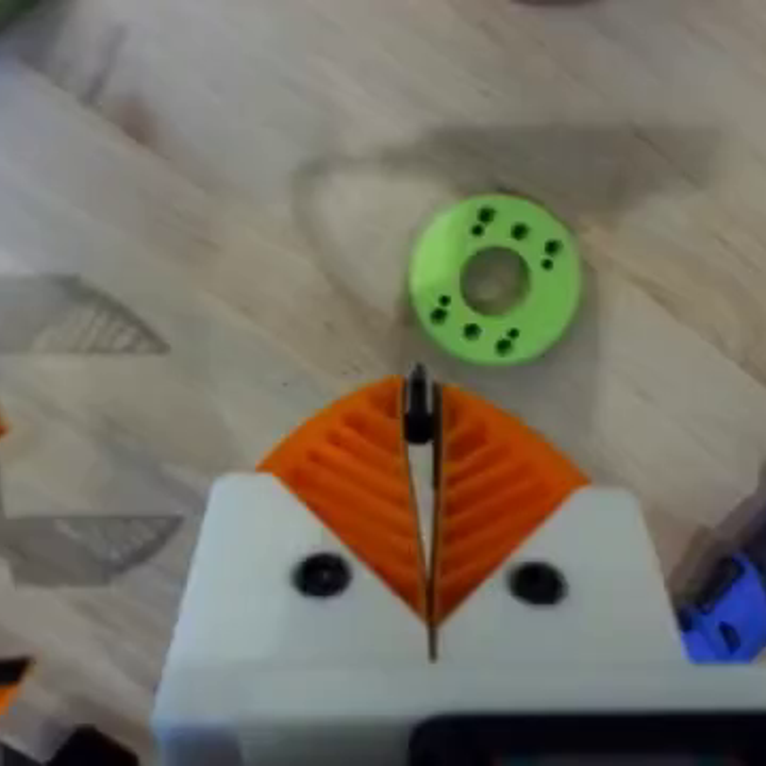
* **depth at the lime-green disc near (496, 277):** 418 mm
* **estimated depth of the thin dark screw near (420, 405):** 182 mm
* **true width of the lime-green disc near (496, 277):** 89 mm
